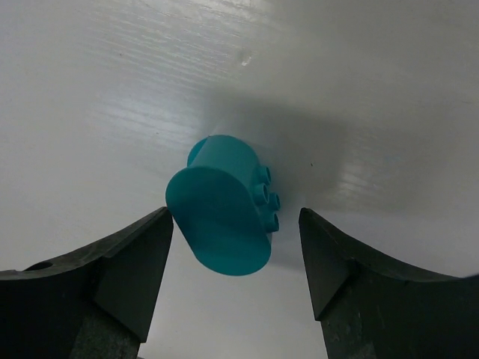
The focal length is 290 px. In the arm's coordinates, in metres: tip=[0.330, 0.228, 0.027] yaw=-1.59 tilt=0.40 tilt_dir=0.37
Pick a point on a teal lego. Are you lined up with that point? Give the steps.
Teal lego: at (223, 207)
Going straight down, the gripper lands at: (234, 215)
Gap right in the image: about 0.001 m
Gap up in the image: about 0.019 m
Image right, in the arm's axes = (cos(yaw), sin(yaw)) = (cos(-1.59), sin(-1.59)) = (-0.019, -1.000)
Image up, in the arm's axes = (-sin(yaw), cos(yaw)) = (1.000, -0.019)
Move = gap right * image right + gap up * image up = 0.001 * (-0.019, -1.000) + 0.019 * (1.000, -0.019) = (0.019, -0.001) m
Target = tip + move = (0.330, 0.228) + (0.019, -0.001) = (0.349, 0.227) m
Distance to move = sqrt(0.019^2 + (-0.001)^2) = 0.019 m
Lined up (within 0.02 m)? 0.019 < 0.02, so yes
